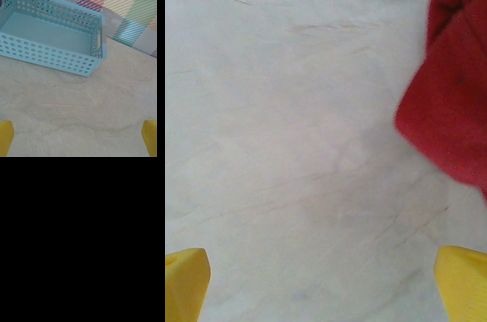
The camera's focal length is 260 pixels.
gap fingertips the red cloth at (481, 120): 8 cm.
